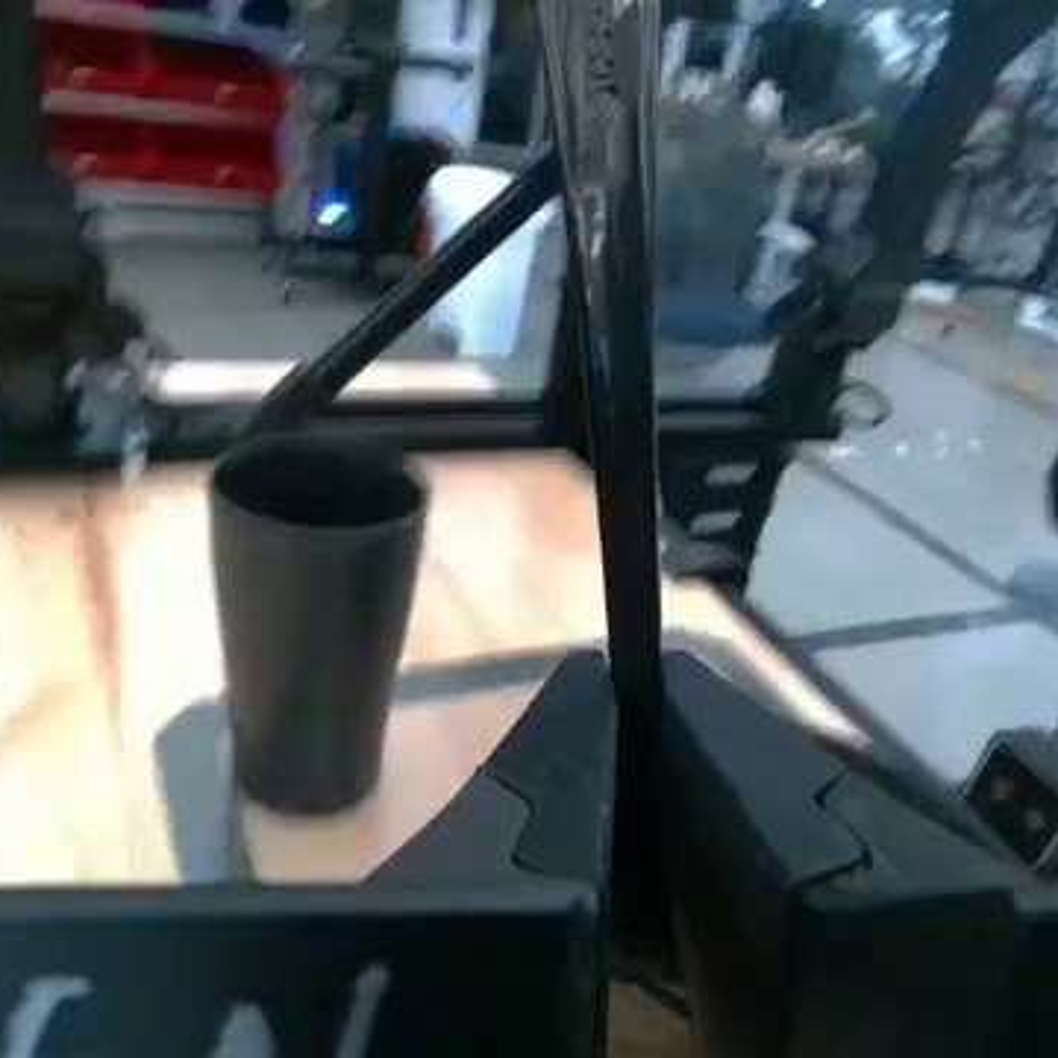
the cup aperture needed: 6.5 cm.
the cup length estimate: 14.4 cm.
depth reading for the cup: 32.3 cm.
